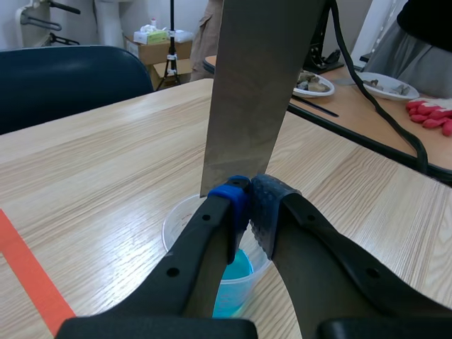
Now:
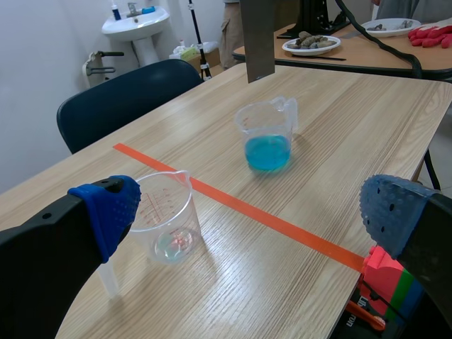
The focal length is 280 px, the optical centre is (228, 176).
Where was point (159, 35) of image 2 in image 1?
[129, 5]
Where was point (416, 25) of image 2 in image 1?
[413, 94]
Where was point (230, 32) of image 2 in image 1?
[209, 31]
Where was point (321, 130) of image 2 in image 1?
hidden
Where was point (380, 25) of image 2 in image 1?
[376, 81]
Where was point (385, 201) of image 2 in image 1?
on the gripper
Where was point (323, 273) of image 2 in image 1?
out of view
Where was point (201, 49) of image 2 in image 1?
[172, 38]
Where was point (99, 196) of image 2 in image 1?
on the gripper
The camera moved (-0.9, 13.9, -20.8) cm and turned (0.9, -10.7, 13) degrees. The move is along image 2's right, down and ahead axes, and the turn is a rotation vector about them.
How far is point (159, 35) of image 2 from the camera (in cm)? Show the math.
Same point in image 1: (129, 5)
Lens distortion: small
With the camera's turn undone = (129, 5) rotated by (-0.9, 10.7, -13) degrees = (153, 40)
Parallax in x = 153 - 159 = -6 px, too small to triangulate
Estimated depth ≈ 241.1 cm
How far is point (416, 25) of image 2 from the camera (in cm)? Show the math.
Same point in image 1: (413, 94)
Lens distortion: small
With the camera's turn undone = (413, 94) rotated by (-0.9, 10.7, -13) degrees = (470, 35)
Parallax in x = 470 - 416 = 54 px
Pixels from centre = 470 - 228 = 242 px
Depth = (focal length * move right - pixels from centre * move ahead) / parallax = (280 * (-0.9) - 242 * (-20.8)) / 54 = (-252 - (-5033.6)) / 54 = 4781.6 / 54 = 88.5 cm
